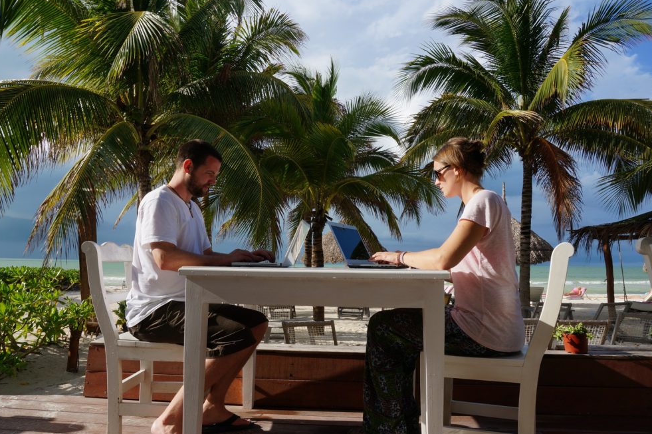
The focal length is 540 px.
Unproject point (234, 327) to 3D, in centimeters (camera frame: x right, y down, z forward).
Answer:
(-40, 47, 234)

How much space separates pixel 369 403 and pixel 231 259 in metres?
0.88

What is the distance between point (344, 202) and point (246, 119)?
5.37 m

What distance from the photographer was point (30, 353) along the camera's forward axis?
677cm

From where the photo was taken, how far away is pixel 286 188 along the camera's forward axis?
13.5 m

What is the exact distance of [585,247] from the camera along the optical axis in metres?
15.5

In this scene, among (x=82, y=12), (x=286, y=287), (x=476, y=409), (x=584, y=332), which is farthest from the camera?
(x=82, y=12)

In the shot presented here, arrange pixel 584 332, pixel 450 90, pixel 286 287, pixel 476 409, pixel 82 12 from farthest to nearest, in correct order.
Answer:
pixel 450 90 → pixel 82 12 → pixel 584 332 → pixel 476 409 → pixel 286 287

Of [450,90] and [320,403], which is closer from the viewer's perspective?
[320,403]

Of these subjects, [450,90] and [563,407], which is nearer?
[563,407]

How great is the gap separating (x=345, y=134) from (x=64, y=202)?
24.1 ft

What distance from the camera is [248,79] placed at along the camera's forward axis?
10.2 m

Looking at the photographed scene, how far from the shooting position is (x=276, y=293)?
1.99 metres

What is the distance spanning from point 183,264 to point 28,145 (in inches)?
222

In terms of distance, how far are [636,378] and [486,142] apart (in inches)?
409

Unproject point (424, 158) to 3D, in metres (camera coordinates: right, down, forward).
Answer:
(2.53, -1.51, 13.81)

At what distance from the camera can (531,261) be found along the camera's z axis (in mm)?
20598

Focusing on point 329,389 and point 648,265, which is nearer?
point 648,265

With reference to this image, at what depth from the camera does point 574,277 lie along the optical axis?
56.6 meters

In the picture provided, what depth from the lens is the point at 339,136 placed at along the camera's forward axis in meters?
11.3

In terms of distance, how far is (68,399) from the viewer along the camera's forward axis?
10.5 ft

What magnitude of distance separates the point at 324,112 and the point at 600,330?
386 inches

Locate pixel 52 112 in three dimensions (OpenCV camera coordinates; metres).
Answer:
(-3.71, -1.42, 7.26)
